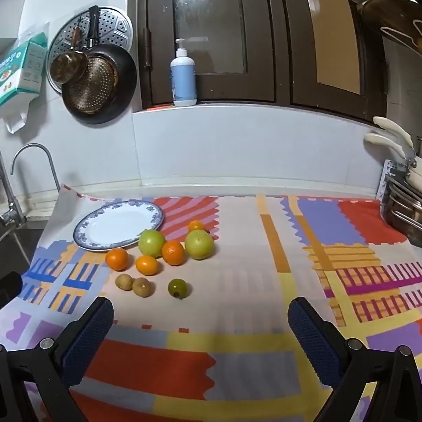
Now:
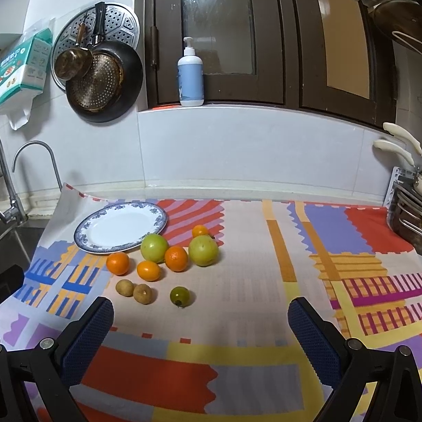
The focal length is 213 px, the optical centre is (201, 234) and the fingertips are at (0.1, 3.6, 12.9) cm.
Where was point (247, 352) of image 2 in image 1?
[244, 340]
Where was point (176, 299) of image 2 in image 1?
[174, 291]
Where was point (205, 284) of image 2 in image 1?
[202, 276]
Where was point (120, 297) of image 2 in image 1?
[120, 291]
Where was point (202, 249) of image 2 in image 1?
[198, 243]
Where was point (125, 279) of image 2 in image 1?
[124, 273]
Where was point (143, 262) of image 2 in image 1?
[141, 257]
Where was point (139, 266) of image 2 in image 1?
[137, 260]
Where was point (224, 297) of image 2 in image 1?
[221, 288]
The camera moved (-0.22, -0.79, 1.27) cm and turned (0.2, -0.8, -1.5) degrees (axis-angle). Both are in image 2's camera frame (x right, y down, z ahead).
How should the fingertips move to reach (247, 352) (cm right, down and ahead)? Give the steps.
Match in image 1: (244, 340)
Lens distortion: too large to triangulate
Estimated depth ~ 21.9 cm
Right of the camera ~ 5.5 cm
Down from the camera ~ 13.9 cm
Offset = (right, down, depth) - fingertips = (5.5, 13.9, 21.9) - (0.1, 3.6, 12.9) = (5.4, 10.3, 9.0) cm
Between the fingers? no
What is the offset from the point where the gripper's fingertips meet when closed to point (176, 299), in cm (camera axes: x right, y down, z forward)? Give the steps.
Match in image 1: (174, 291)
Lens distortion: small
Without the rotation = (174, 291) rotated by (-0.2, 0.8, 1.5) degrees = (176, 291)
Disparity in y = 291 - 299 = -8 px, too small to triangulate
Estimated depth ~ 27.3 cm
Right of the camera ~ -3.2 cm
Down from the camera ~ 8.6 cm
Offset = (right, down, depth) - fingertips = (-3.2, 8.6, 27.3) - (0.1, 3.6, 12.9) = (-3.3, 5.0, 14.4) cm
Between the fingers? no
